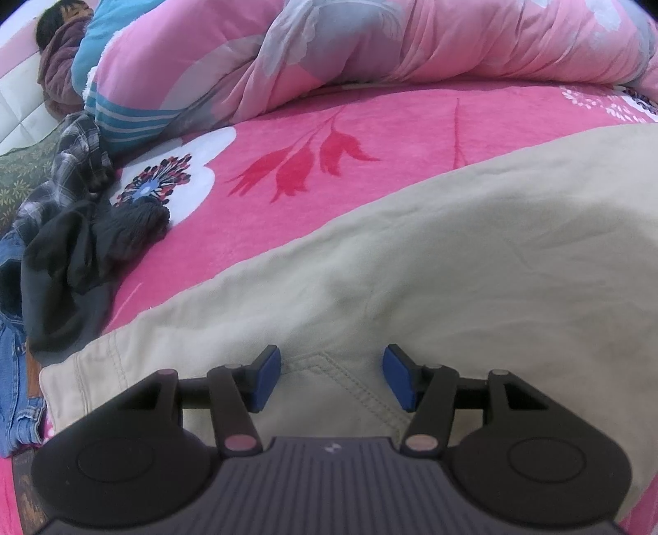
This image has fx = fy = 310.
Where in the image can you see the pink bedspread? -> (329, 136)
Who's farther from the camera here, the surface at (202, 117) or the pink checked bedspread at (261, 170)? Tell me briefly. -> I'd need a view that shows the pink checked bedspread, and this one doesn't.
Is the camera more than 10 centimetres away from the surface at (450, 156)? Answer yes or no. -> yes
